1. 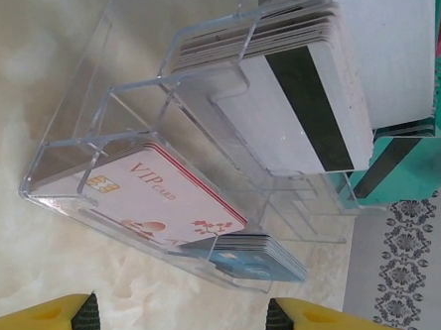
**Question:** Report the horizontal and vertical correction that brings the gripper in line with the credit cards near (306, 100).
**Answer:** Right: 42 mm / up: 36 mm.

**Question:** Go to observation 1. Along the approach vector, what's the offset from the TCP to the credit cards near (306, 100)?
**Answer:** 62 mm.

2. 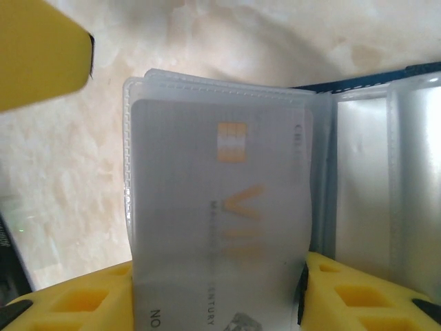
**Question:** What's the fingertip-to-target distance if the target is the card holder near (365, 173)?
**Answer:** 57 mm.

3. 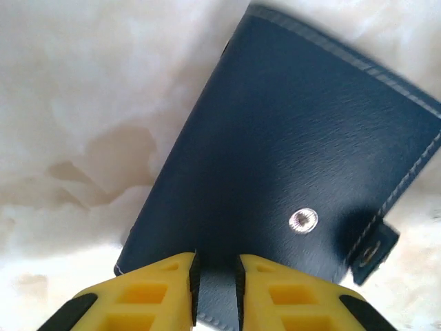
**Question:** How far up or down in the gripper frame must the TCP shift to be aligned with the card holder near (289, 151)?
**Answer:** Up: 39 mm.

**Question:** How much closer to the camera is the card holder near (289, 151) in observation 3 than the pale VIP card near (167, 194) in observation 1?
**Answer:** 69 mm.

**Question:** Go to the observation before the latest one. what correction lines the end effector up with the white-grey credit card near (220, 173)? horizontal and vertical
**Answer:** Left: 1 mm / up: 39 mm.

